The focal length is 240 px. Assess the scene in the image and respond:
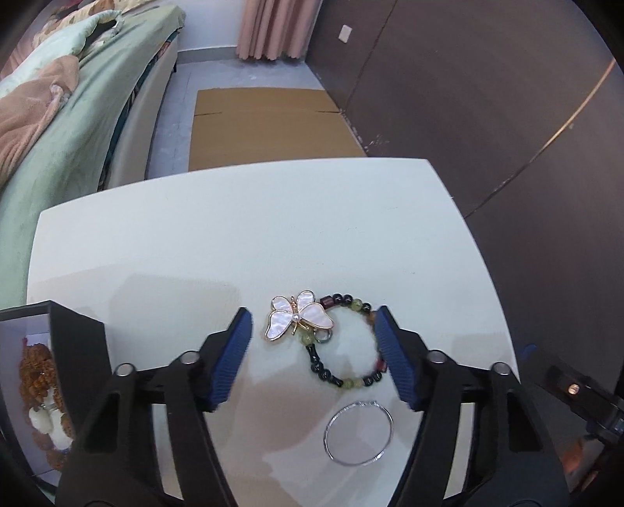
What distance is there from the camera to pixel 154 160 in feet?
2.24

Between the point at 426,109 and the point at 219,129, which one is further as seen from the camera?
the point at 219,129

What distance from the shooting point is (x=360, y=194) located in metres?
0.21

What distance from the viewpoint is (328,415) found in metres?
0.13

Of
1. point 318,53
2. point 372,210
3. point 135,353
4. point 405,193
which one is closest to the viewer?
point 135,353

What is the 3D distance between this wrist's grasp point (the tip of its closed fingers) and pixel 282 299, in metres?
0.03

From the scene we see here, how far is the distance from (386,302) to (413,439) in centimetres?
11.5

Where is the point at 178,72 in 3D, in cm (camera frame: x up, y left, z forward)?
(105.3, 79.4, 95.9)

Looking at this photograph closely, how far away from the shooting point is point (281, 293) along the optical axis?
0.506ft

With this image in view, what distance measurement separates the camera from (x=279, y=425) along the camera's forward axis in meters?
0.12

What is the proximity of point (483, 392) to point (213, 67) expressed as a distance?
5.383 feet

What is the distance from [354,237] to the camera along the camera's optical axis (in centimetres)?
18.7

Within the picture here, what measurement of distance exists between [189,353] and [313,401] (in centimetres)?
9.2

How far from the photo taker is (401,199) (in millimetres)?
219

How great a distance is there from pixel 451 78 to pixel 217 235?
73.6 cm

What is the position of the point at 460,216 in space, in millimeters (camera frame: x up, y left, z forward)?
(38, -169, 234)

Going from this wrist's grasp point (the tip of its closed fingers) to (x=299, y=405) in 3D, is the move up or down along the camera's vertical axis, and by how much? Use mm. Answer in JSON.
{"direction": "down", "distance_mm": 61}

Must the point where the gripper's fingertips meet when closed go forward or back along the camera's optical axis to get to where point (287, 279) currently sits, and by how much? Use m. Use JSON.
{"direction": "forward", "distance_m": 0.029}

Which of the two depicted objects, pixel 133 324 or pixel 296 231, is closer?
pixel 133 324

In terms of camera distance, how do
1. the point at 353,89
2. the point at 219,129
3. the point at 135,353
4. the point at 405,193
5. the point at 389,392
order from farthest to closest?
the point at 353,89
the point at 219,129
the point at 405,193
the point at 389,392
the point at 135,353

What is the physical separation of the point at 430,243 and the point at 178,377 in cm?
21.7

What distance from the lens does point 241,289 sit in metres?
0.15

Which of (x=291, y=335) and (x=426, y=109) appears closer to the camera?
(x=291, y=335)

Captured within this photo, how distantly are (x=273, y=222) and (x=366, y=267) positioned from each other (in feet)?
0.25

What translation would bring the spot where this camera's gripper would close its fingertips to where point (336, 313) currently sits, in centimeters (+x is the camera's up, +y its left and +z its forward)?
(-0.8, -1.7, 2.8)

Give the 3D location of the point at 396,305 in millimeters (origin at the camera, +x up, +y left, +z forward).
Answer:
(-43, -64, 171)

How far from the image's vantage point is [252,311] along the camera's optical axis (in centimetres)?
14.5
